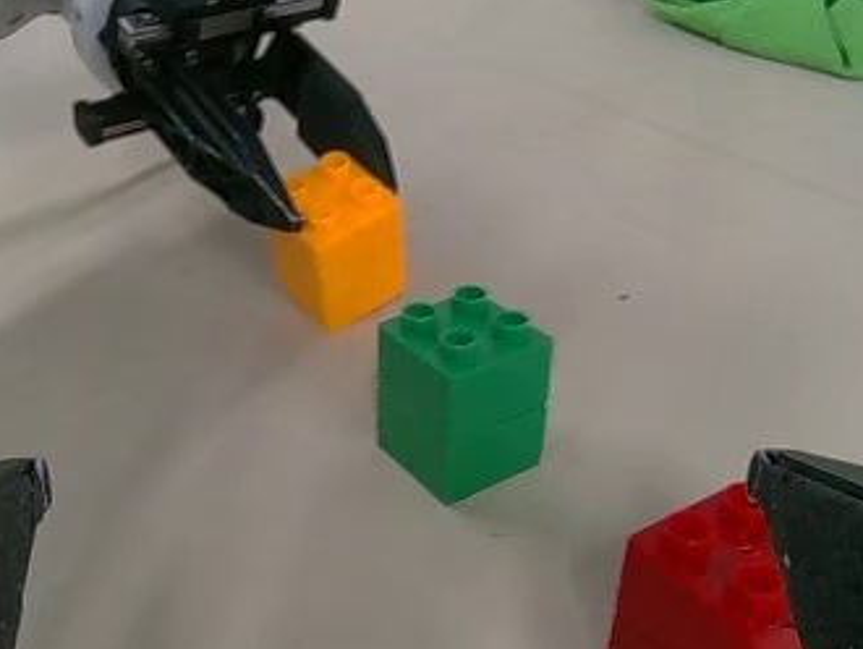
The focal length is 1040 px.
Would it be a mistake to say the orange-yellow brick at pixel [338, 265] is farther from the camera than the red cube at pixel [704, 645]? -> no
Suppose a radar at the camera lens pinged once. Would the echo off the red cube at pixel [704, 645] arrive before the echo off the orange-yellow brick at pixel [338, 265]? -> yes
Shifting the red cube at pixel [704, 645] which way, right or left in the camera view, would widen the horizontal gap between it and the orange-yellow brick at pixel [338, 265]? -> right
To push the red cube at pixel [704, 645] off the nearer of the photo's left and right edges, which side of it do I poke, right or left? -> left
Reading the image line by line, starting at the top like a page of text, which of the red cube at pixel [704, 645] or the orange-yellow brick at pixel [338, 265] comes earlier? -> the orange-yellow brick
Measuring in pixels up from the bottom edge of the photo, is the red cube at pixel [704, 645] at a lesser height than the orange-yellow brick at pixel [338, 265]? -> yes
